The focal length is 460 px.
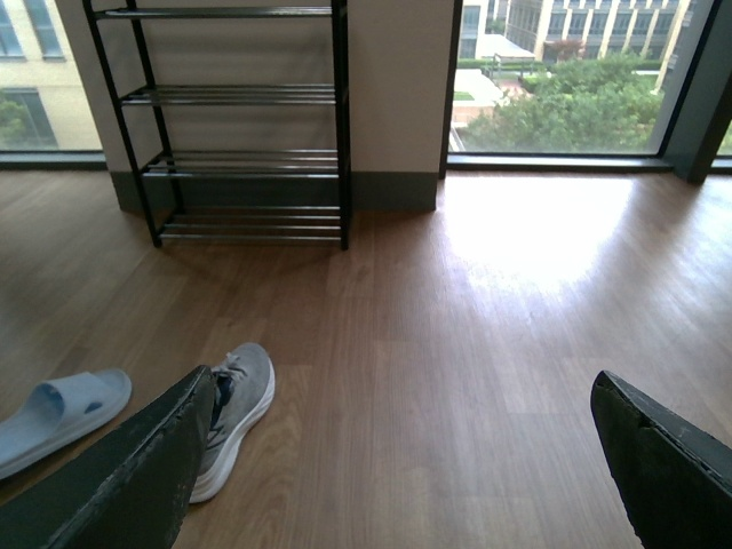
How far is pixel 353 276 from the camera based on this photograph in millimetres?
1023

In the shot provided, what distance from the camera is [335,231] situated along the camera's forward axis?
122.8 centimetres

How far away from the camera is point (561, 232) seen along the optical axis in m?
1.211

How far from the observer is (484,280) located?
3.336 feet

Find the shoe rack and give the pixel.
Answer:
[241,127]

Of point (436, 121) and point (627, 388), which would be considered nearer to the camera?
point (627, 388)

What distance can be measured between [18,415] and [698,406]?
103.0 cm

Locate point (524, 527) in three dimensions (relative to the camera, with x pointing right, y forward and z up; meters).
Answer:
(0.197, 0.563, -0.310)

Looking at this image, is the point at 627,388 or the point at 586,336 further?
the point at 586,336

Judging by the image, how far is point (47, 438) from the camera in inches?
24.52

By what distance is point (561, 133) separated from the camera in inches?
64.89

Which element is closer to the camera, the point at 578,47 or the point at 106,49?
the point at 106,49

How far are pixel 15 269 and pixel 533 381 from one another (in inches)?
44.91

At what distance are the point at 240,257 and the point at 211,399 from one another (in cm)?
102.9

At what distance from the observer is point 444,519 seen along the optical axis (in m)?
0.572

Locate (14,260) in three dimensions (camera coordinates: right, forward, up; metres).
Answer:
(-0.838, 1.073, 0.047)

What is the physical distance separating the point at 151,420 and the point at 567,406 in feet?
2.472

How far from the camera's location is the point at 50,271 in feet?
3.386
